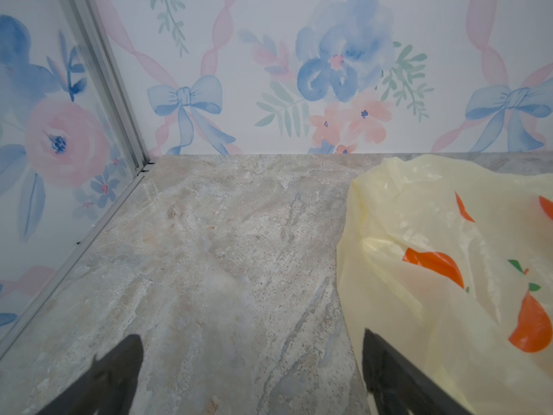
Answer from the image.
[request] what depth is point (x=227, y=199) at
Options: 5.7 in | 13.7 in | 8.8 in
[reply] 13.7 in
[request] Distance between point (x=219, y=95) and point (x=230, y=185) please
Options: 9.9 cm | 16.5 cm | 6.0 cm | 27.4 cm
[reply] 16.5 cm
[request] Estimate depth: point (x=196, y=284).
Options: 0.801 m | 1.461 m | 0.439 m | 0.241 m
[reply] 0.241 m
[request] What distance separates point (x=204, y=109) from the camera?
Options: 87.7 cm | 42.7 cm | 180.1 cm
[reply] 42.7 cm
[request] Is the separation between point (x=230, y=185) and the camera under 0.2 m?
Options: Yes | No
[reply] No
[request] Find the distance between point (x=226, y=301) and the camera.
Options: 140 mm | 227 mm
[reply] 227 mm
